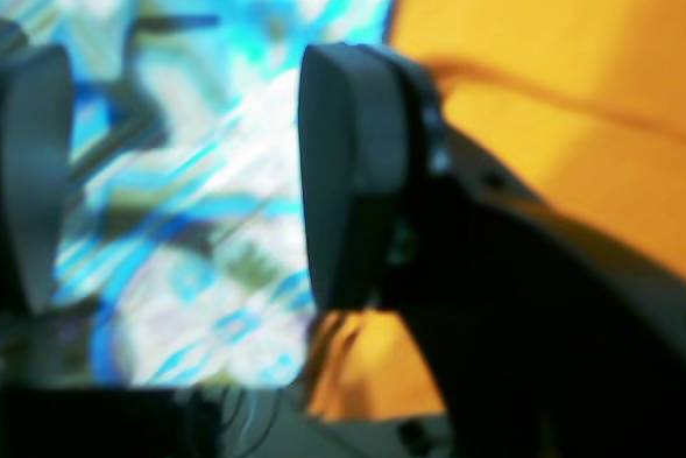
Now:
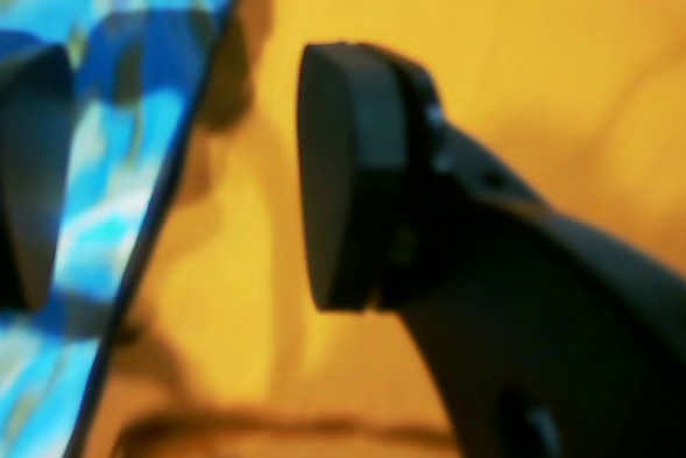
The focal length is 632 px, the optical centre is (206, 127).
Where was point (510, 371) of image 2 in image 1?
on the gripper
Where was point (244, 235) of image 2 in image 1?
out of view
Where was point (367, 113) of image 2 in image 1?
on the gripper
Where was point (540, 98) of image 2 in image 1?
out of view
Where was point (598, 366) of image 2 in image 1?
on the gripper
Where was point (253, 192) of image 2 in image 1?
out of view
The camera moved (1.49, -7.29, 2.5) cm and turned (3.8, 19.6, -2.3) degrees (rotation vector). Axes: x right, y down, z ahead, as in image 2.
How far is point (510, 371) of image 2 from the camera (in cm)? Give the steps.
Match in image 1: it moves with the camera, so can't triangulate
Depth: about 7.4 cm
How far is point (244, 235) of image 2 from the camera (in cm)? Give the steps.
Match in image 1: out of view, so can't triangulate
Depth: about 15.6 cm
